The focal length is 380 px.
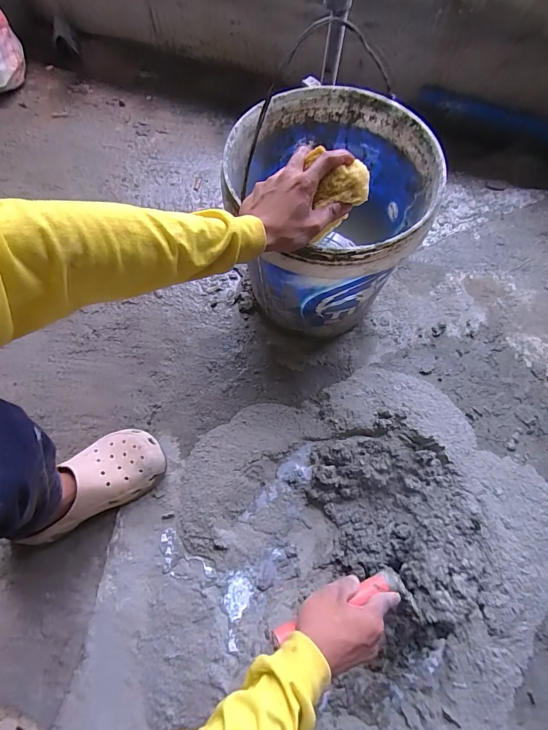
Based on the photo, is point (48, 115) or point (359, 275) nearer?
point (359, 275)

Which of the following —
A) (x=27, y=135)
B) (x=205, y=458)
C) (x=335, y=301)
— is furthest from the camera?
(x=27, y=135)

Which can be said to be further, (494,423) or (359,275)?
(494,423)

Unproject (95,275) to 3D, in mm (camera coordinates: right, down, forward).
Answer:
(-154, -78, 319)

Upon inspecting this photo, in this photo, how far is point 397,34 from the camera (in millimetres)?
857

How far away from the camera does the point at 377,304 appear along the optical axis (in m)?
0.781

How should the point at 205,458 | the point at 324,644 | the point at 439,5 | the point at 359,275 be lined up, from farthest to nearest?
the point at 439,5 → the point at 205,458 → the point at 359,275 → the point at 324,644

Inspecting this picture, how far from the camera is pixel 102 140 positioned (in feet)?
2.972

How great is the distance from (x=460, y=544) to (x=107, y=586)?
529 mm

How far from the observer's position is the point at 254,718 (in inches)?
13.48

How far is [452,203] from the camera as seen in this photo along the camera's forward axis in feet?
2.926

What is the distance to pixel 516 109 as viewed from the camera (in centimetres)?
87.6

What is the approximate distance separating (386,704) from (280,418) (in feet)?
1.408

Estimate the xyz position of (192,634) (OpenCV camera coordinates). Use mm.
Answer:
(-118, 386, 558)

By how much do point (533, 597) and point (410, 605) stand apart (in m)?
0.271

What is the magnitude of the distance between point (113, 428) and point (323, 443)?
38.3cm

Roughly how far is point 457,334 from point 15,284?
74.3 cm

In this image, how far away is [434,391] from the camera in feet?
2.330

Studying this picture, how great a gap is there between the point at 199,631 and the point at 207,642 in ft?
0.061

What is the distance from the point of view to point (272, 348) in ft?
2.442

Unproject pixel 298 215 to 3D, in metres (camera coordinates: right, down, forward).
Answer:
(0.027, -0.169, 0.416)

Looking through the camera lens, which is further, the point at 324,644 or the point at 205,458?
the point at 205,458

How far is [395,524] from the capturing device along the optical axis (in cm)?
60.9
